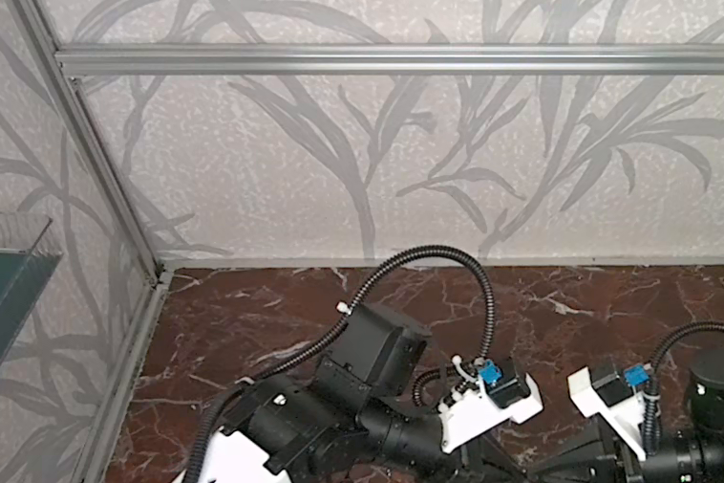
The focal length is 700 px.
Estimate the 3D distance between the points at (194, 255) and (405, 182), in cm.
42.5
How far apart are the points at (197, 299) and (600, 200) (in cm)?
70.6
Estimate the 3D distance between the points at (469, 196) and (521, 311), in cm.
21.3
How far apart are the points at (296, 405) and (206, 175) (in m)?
0.757
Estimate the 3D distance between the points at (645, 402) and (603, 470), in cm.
7.2
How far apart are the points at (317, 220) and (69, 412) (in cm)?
48.7
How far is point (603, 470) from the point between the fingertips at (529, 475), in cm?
7.4
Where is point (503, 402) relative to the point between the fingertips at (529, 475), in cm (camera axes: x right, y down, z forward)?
-3.0, -7.8, -8.1
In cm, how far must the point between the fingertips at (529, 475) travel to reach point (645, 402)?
13.2
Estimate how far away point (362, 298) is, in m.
0.563
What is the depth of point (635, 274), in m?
1.234
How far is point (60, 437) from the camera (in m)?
1.019
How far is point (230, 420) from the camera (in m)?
0.504
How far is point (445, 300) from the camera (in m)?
1.193
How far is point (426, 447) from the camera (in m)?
0.598
